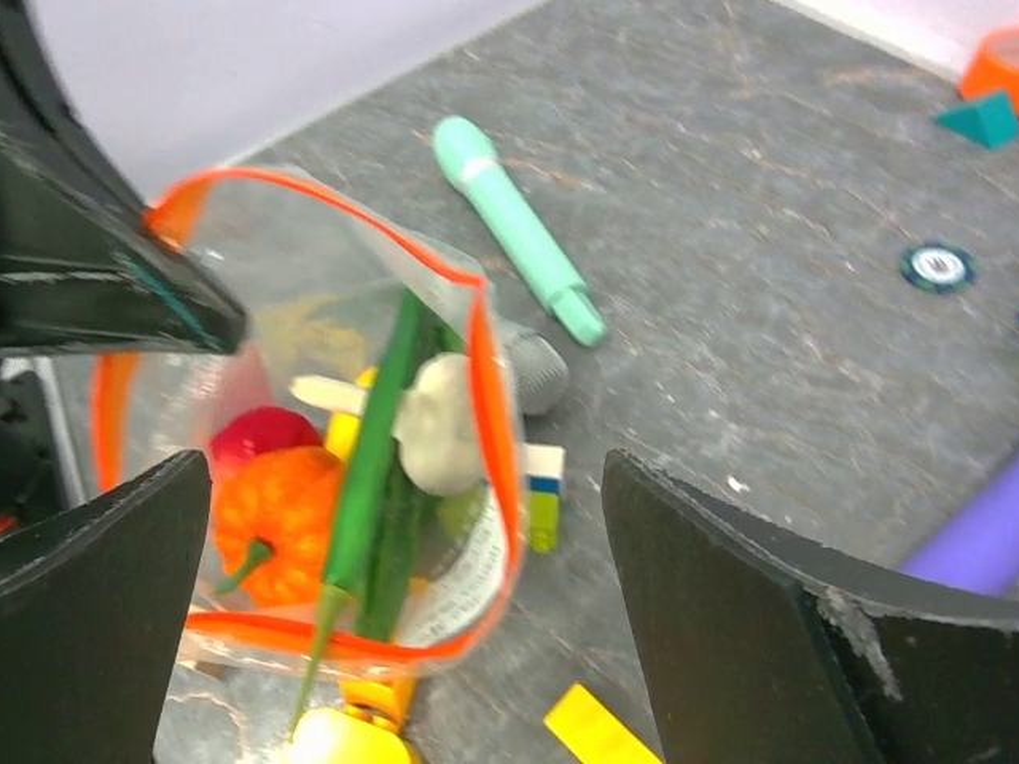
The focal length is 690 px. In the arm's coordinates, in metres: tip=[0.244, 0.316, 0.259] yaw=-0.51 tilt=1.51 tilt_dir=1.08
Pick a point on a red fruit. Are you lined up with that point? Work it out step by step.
Red fruit: pixel (258, 438)
Going straight down, the gripper lands at: (472, 614)
Gap right in the picture ≈ -0.109 m
Gap up in the picture ≈ 0.106 m
Picture right, in the arm's axes = (cos(yaw), sin(yaw)) = (cos(-0.51), sin(-0.51)) = (0.873, -0.488)
Picture up, in the arm's axes = (-sin(yaw), cos(yaw)) = (0.488, 0.873)
Move = gap right × picture right + gap up × picture up = -0.109 × (0.873, -0.488) + 0.106 × (0.488, 0.873) = (-0.043, 0.146) m
New position = tip + move = (0.244, 0.316) + (-0.043, 0.146) = (0.201, 0.462) m
Distance to move = √((-0.043)² + 0.146²) = 0.152 m
Lined up (within 0.02 m)? 0.152 ≥ 0.02, so no
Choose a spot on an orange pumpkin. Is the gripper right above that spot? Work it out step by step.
Orange pumpkin: pixel (284, 518)
Going straight down, the gripper lands at: (472, 614)
Gap right in the picture ≈ -0.089 m
Gap up in the picture ≈ 0.060 m
Picture right, in the arm's axes = (cos(yaw), sin(yaw)) = (cos(-0.51), sin(-0.51)) = (0.873, -0.488)
Picture up, in the arm's axes = (-sin(yaw), cos(yaw)) = (0.488, 0.873)
Move = gap right × picture right + gap up × picture up = -0.089 × (0.873, -0.488) + 0.060 × (0.488, 0.873) = (-0.048, 0.096) m
New position = tip + move = (0.244, 0.316) + (-0.048, 0.096) = (0.196, 0.412) m
Distance to move = √((-0.048)² + 0.096²) = 0.107 m
Lined up (within 0.02 m)? 0.107 ≥ 0.02, so no
